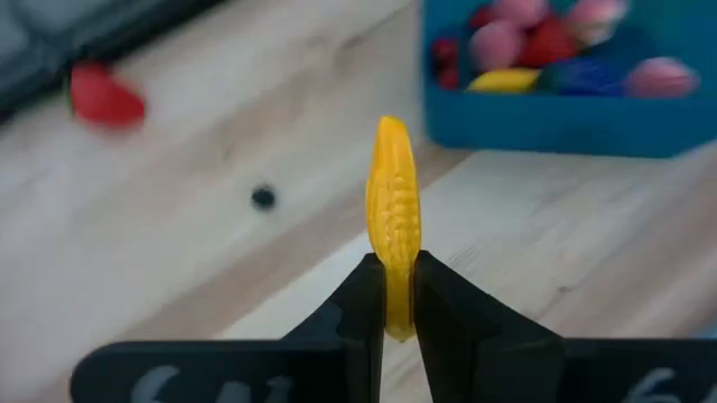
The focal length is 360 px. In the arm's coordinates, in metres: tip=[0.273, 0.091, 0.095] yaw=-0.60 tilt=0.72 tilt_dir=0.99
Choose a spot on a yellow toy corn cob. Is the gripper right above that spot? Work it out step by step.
Yellow toy corn cob: pixel (393, 216)
Spot straight below the gripper: (395, 268)
Gap right in the picture ≈ -0.001 m
Gap up in the picture ≈ 0.012 m
Picture right, in the arm's axes = (cos(yaw), sin(yaw)) = (cos(-0.60), sin(-0.60)) = (0.825, -0.565)
Picture up, in the arm's axes = (-sin(yaw), cos(yaw)) = (0.565, 0.825)
Move = gap right · picture right + gap up · picture up = -0.001 · (0.825, -0.565) + 0.012 · (0.565, 0.825) = (0.006, 0.010) m
Target = tip + move = (0.273, 0.091) + (0.006, 0.010) = (0.279, 0.101) m
Length of the move = √(0.006² + 0.010²) = 0.012 m
Lined up (within 0.02 m)? 0.012 < 0.02, so yes
